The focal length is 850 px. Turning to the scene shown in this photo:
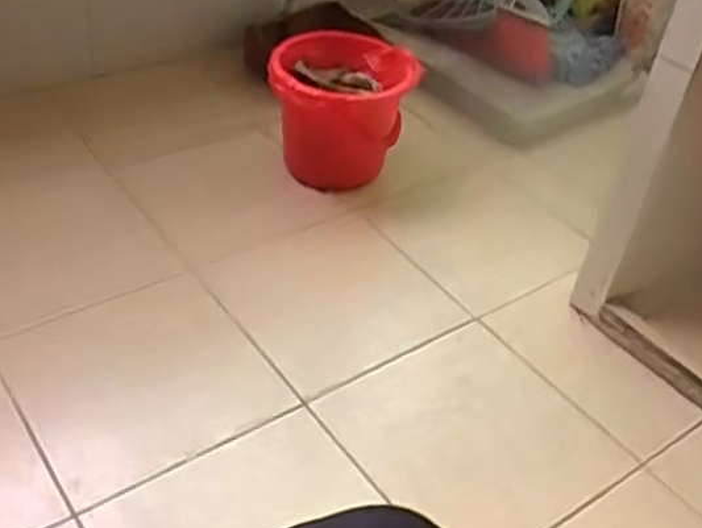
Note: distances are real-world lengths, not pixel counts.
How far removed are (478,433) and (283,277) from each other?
1.167ft

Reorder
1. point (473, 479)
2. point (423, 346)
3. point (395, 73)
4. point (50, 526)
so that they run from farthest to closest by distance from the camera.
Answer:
point (395, 73) → point (423, 346) → point (473, 479) → point (50, 526)

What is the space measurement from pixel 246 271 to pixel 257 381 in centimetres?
15.7

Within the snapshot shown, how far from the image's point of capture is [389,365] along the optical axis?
113.2 centimetres

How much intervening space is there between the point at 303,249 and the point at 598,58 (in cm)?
88.5

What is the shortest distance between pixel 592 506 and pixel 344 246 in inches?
20.00

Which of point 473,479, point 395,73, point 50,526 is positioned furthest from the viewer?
point 395,73

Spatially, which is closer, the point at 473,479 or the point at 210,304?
the point at 473,479

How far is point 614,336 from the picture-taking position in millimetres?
1190

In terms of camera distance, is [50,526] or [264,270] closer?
[50,526]

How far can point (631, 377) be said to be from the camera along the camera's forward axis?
1.146 meters

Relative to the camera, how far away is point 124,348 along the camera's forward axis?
1242 millimetres

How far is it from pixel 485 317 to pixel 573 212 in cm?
34.3

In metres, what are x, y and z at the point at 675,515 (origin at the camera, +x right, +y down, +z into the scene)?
(0.380, 0.295, 1.005)

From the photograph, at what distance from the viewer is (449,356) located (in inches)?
45.78

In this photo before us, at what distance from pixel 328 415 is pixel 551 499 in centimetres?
28.1

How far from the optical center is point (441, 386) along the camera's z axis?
43.64 inches

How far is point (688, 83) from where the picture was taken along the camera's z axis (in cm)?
101.0

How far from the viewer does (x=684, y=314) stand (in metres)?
1.231

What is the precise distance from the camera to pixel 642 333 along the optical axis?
1.186 m

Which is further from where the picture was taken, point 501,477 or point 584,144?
point 584,144

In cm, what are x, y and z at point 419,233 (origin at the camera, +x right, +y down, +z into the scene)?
(10.9, -4.8, 135.4)

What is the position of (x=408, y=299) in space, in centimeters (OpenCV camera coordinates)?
(8.4, 5.1, 122.8)
